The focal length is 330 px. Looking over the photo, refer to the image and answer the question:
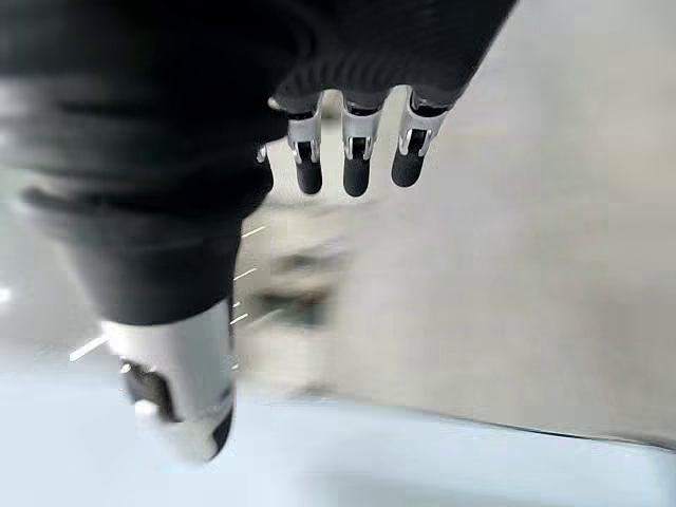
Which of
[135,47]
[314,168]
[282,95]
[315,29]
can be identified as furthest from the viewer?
[314,168]

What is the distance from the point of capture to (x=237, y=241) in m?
0.073

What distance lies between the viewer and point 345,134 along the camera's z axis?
175 mm

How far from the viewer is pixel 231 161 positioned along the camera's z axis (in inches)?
2.39

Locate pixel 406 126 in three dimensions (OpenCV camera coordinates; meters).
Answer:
(0.038, -0.065, 0.152)

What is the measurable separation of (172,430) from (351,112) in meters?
0.142

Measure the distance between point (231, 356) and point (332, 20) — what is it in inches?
3.43

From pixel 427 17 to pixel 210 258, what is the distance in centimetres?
6.5

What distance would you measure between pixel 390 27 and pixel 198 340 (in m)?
0.081

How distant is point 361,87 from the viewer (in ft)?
0.280

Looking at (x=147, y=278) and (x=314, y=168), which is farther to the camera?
(x=314, y=168)

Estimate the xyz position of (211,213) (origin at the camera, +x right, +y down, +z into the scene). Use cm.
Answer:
(-2.0, -1.0, 6.0)

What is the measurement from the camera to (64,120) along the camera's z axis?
0.045 m

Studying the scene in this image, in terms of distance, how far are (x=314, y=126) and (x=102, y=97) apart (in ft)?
0.460

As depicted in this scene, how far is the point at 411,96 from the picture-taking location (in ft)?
0.417

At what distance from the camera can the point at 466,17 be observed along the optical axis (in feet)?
0.225

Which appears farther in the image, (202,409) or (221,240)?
(202,409)

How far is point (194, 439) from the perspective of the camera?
0.104m

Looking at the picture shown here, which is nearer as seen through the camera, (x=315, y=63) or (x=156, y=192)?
(x=156, y=192)

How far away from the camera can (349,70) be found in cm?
7.8

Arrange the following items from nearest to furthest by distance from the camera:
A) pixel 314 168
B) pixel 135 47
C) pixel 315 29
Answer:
pixel 135 47
pixel 315 29
pixel 314 168

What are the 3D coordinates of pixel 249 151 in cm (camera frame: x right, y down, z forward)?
(-1.4, -2.2, 6.3)

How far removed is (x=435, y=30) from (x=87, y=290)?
8.9cm
